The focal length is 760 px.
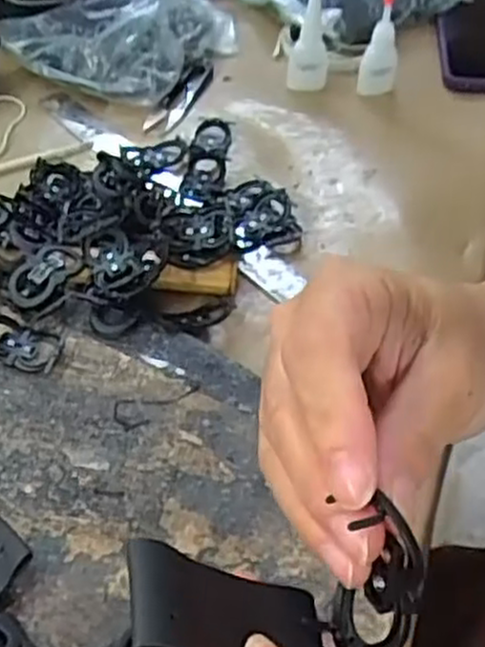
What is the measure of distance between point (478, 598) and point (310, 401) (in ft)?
0.984

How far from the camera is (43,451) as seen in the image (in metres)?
0.364

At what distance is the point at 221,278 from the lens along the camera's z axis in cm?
43.8

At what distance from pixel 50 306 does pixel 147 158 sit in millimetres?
157

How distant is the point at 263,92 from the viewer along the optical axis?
585 mm

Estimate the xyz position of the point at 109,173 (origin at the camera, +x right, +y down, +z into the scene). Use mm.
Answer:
(-84, -94, 473)

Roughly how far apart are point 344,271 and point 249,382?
0.598ft

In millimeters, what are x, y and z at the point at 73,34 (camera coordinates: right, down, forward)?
(-126, -215, 556)

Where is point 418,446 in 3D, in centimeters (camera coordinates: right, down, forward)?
(4.8, 3.3, 20.7)

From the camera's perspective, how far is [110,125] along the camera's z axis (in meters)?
0.545

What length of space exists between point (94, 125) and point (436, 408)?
404 mm

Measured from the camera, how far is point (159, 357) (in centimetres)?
40.2

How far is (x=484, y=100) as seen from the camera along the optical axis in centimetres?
57.6

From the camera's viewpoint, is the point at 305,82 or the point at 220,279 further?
the point at 305,82

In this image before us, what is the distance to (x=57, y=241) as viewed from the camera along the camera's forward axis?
443mm

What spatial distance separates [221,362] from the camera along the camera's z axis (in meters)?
0.402

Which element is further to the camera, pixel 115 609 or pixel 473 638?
pixel 473 638

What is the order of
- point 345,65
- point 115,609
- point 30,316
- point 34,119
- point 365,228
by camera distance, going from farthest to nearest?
point 345,65
point 34,119
point 365,228
point 30,316
point 115,609

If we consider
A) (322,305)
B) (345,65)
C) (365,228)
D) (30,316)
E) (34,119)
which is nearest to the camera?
(322,305)

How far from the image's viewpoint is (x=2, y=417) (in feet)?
1.230

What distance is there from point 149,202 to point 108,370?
0.134 metres

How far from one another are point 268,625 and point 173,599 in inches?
1.34

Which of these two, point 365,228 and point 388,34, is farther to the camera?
point 388,34
